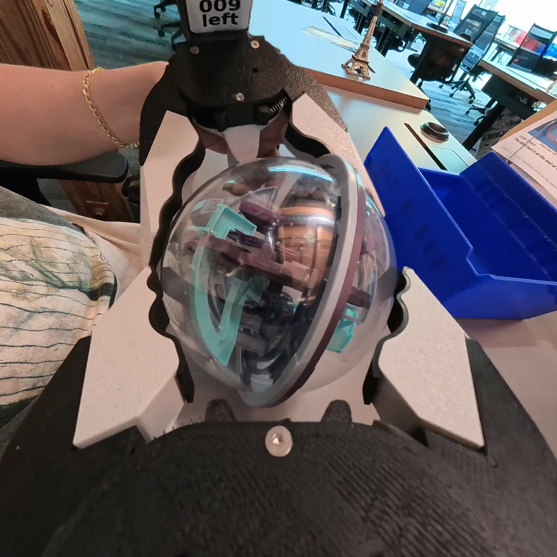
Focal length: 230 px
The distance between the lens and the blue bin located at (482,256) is 39.4 centimeters.
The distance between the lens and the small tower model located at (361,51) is 74.0 centimeters.
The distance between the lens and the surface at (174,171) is 14.4 centimeters.
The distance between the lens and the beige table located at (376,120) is 65.3 centimeters.
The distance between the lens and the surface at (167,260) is 12.7 centimeters.
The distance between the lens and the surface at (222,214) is 11.8 centimeters.
